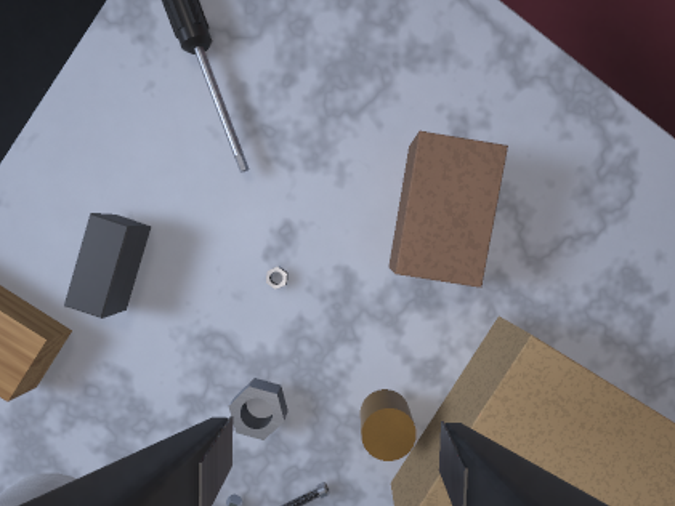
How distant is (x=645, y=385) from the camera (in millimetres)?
291

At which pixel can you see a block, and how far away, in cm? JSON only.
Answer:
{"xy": [106, 265], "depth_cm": 26.7}

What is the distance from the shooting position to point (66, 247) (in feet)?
0.979

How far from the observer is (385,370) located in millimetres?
296

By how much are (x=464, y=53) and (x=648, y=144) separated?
0.134 meters

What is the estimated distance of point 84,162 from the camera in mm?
295

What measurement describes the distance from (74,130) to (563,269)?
330 millimetres

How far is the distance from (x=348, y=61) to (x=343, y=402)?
0.733 ft

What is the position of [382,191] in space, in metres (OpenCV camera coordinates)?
(0.030, -0.040, 0.290)

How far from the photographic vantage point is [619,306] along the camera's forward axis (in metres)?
0.289

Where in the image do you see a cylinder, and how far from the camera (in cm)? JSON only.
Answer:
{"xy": [387, 425], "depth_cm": 26.5}

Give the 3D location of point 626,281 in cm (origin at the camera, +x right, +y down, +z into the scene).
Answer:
(19.3, 1.9, 28.8)

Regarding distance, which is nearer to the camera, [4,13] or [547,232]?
[547,232]

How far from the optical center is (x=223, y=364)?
0.299 meters

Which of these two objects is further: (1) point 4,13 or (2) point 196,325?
(1) point 4,13

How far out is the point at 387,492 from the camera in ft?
0.984

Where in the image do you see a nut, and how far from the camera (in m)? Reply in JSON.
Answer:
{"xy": [270, 279], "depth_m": 0.290}

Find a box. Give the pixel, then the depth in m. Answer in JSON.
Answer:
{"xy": [448, 208], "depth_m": 0.244}

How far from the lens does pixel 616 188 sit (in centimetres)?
28.5

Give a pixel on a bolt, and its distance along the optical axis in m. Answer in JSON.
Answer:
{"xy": [302, 500], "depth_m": 0.295}

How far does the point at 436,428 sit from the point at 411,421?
0.089 ft
